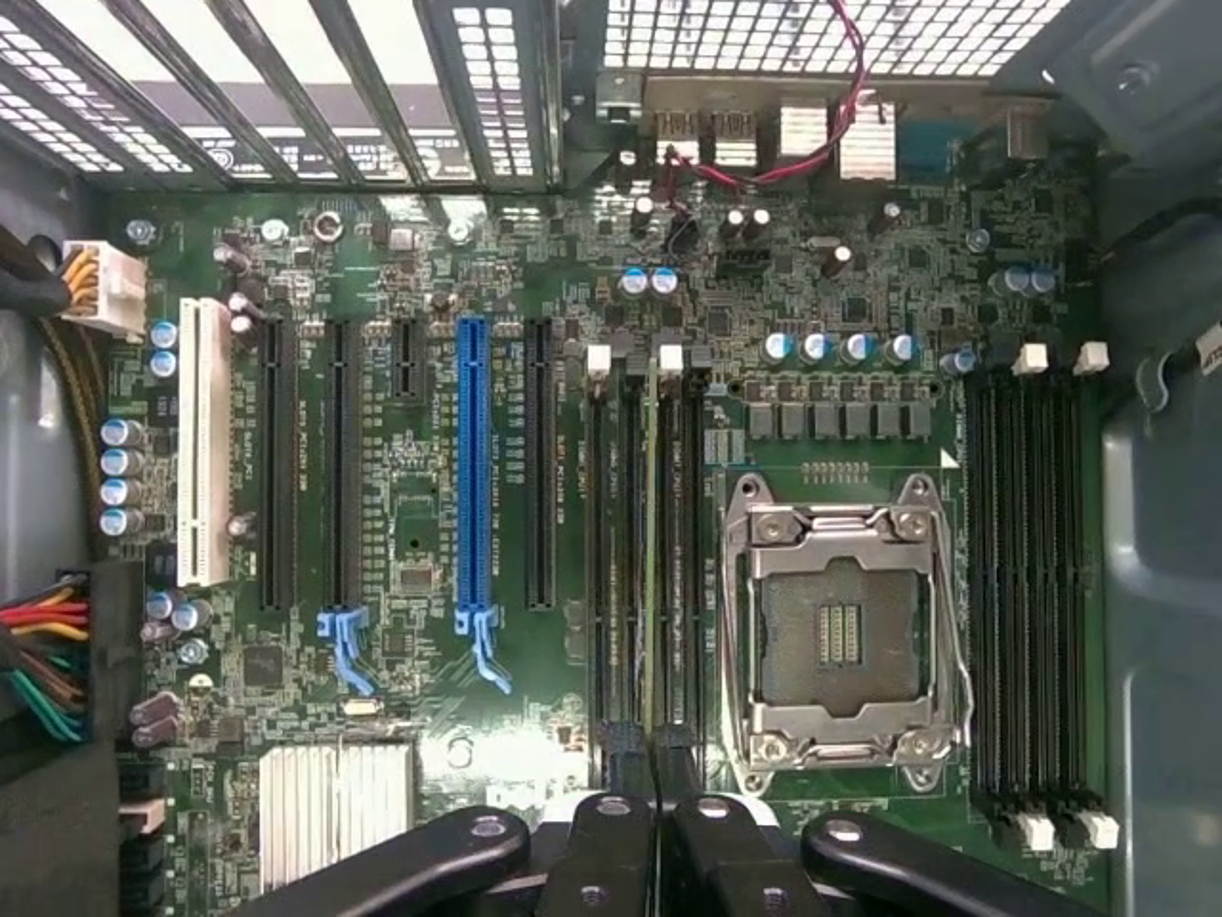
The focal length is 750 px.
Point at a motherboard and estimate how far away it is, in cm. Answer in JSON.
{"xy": [510, 478], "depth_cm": 23.9}
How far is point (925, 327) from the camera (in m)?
0.247
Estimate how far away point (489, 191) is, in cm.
24.2
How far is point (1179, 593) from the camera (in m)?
0.223
